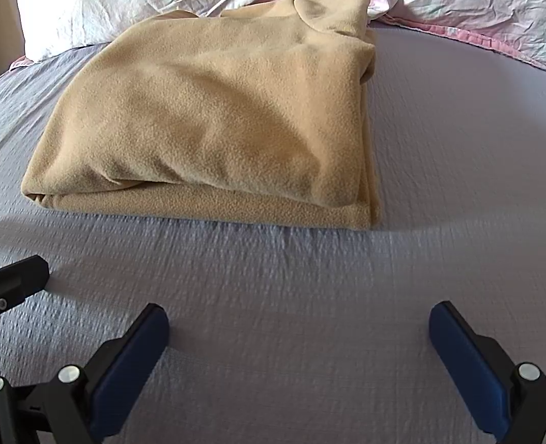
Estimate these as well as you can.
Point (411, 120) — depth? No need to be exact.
About 19 cm.
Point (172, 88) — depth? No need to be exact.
About 13 cm.
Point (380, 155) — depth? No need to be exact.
About 17 cm.
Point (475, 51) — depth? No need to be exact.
About 28 cm.
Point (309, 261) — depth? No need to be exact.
About 13 cm.
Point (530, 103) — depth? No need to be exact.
About 21 cm.
